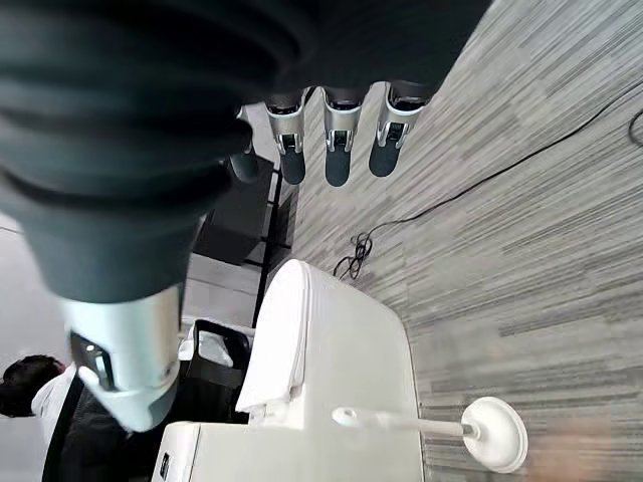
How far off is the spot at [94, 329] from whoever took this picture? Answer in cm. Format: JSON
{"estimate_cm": 8.8}
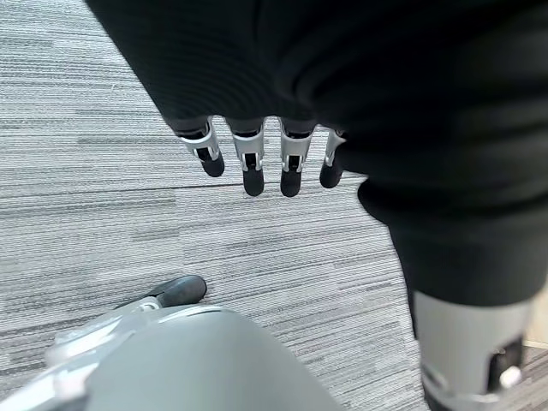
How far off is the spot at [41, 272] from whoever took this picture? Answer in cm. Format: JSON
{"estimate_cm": 47.3}
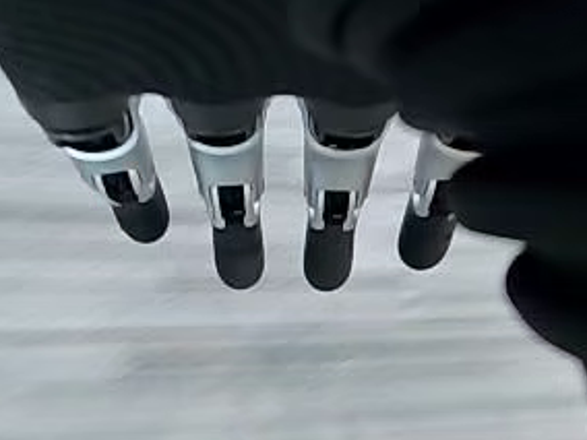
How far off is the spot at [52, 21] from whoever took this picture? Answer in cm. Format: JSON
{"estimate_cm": 8.4}
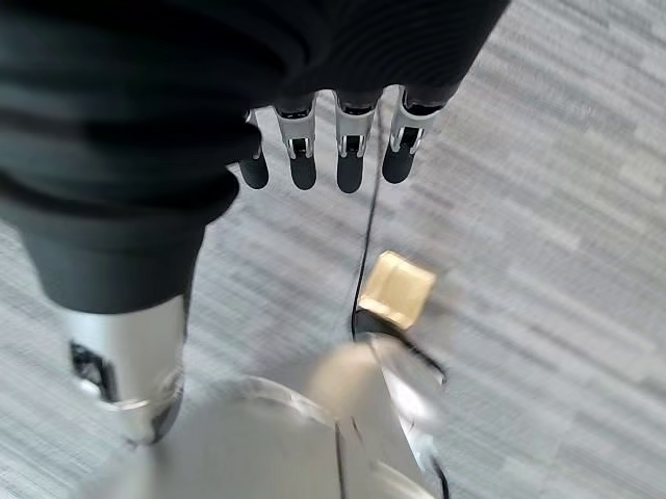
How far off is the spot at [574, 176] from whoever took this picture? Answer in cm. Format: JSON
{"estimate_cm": 60.0}
